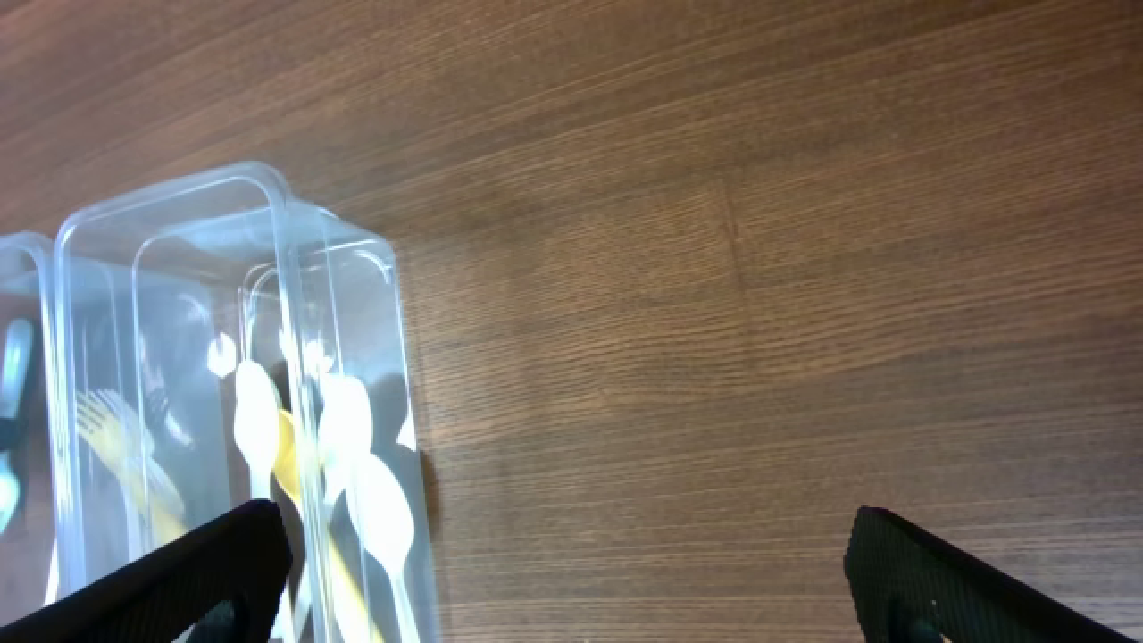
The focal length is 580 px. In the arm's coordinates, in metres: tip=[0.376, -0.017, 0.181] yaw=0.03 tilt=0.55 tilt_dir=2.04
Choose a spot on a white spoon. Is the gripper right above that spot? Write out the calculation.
White spoon: pixel (379, 502)
Where the gripper would land: (667, 416)
Error right in the image ≈ -0.150 m
Error up in the image ≈ -0.050 m
Image right, in the arm's axes = (cos(yaw), sin(yaw)) = (cos(0.03), sin(0.03)) = (1.000, 0.030)
Image up, in the arm's axes = (-sin(yaw), cos(yaw)) = (-0.030, 1.000)
Move = error right × image right + error up × image up = -0.150 × (1.000, 0.030) + (-0.050) × (-0.030, 1.000) = (-0.148, -0.054) m
New position = tip + move = (0.376, -0.017) + (-0.148, -0.054) = (0.228, -0.071) m
Distance to move = √((-0.148)² + (-0.054)²) = 0.158 m
Lined up (within 0.02 m)? 0.158 ≥ 0.02, so no
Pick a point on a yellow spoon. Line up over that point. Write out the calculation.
Yellow spoon: pixel (350, 613)
Where the gripper would land: (667, 416)
Error right in the image ≈ -0.169 m
Error up in the image ≈ -0.113 m
Image right, in the arm's axes = (cos(yaw), sin(yaw)) = (cos(0.03), sin(0.03)) = (1.000, 0.030)
Image up, in the arm's axes = (-sin(yaw), cos(yaw)) = (-0.030, 1.000)
Move = error right × image right + error up × image up = -0.169 × (1.000, 0.030) + (-0.113) × (-0.030, 1.000) = (-0.166, -0.118) m
New position = tip + move = (0.376, -0.017) + (-0.166, -0.118) = (0.210, -0.135) m
Distance to move = √((-0.166)² + (-0.118)²) = 0.204 m
Already lined up (within 0.02 m)? 0.204 ≥ 0.02, so no
